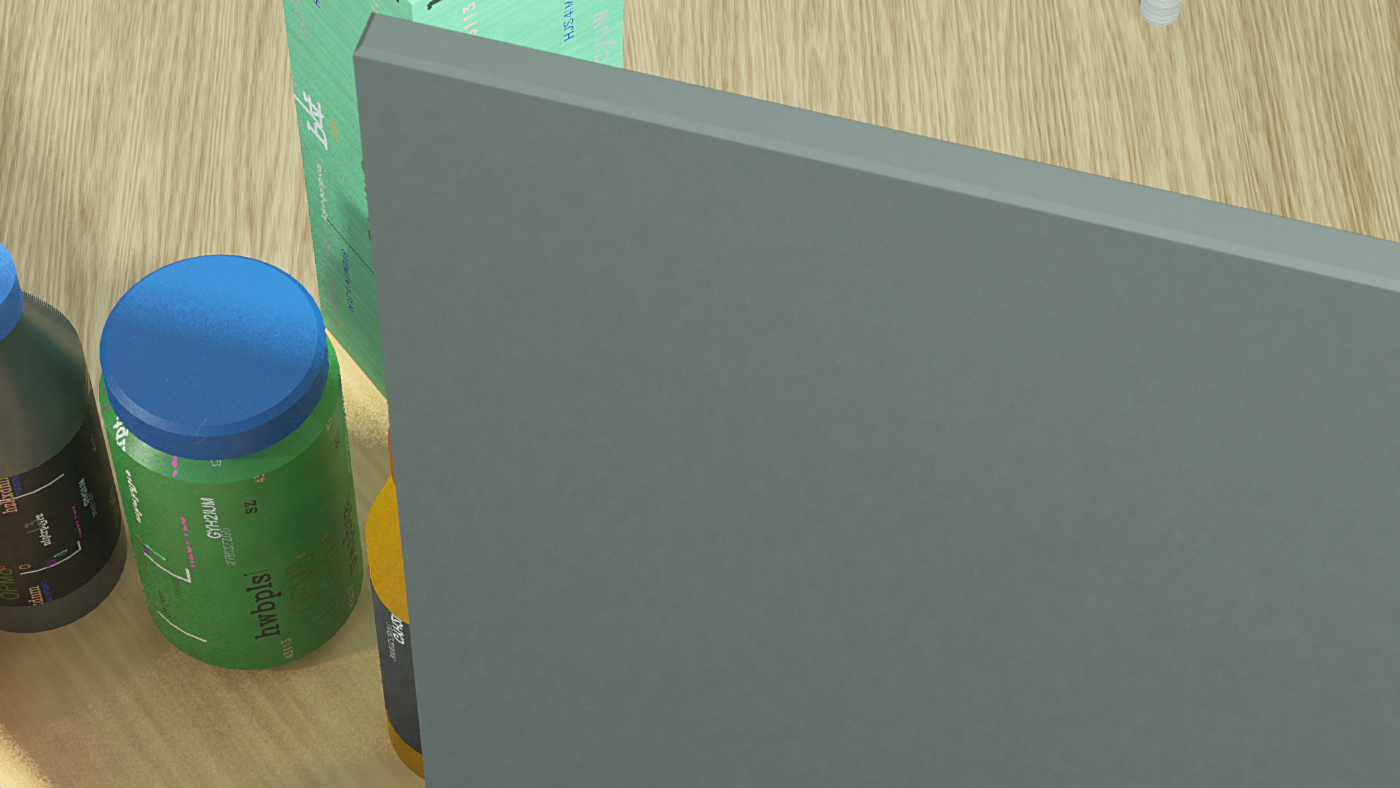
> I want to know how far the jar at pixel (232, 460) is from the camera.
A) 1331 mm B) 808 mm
B)
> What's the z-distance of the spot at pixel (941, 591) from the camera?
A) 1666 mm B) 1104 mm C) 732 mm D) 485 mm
D)
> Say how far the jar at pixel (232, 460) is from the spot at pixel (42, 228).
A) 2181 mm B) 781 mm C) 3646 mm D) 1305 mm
D)
